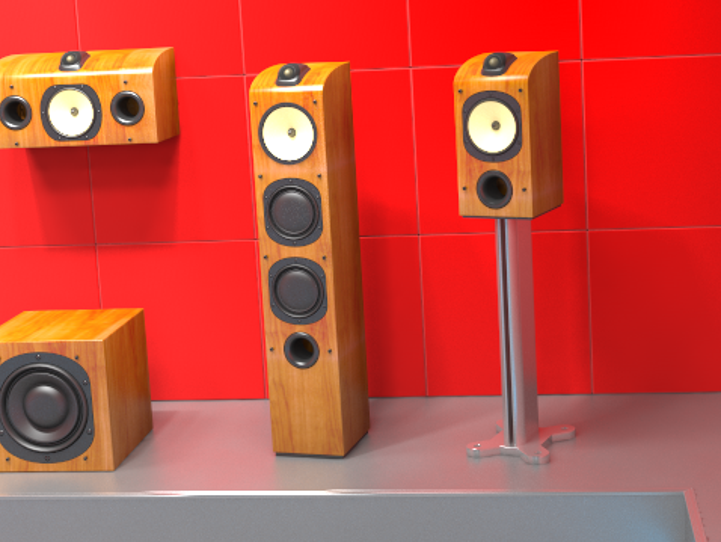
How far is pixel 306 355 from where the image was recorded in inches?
143

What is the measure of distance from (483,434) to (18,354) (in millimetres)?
1271

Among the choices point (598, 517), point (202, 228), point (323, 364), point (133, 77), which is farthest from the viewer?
point (202, 228)

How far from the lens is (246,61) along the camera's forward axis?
3964 mm

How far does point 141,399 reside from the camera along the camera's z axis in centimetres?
385

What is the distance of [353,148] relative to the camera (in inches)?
143

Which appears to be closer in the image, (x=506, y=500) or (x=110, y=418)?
(x=506, y=500)

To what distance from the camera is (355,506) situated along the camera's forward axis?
336cm

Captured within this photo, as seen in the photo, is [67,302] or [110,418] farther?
[67,302]

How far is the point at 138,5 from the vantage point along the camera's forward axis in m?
3.98

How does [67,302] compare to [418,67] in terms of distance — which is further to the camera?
[67,302]

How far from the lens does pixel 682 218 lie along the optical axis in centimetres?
387

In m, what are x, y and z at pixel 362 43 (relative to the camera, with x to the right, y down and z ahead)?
(0.01, -0.67, 3.90)

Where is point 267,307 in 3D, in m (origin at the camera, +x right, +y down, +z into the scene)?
(-0.25, 0.09, 3.58)

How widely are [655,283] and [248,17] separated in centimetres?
144

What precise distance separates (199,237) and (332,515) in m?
1.10

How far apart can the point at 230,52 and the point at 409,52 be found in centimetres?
54

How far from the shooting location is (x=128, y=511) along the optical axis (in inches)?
136

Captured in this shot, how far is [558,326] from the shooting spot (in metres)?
3.99

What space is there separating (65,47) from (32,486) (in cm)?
132

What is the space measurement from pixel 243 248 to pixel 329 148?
73 cm

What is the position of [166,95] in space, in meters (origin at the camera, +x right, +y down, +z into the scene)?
(-0.57, -0.51, 3.91)

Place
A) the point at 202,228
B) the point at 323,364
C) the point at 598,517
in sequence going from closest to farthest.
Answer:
the point at 598,517 → the point at 323,364 → the point at 202,228
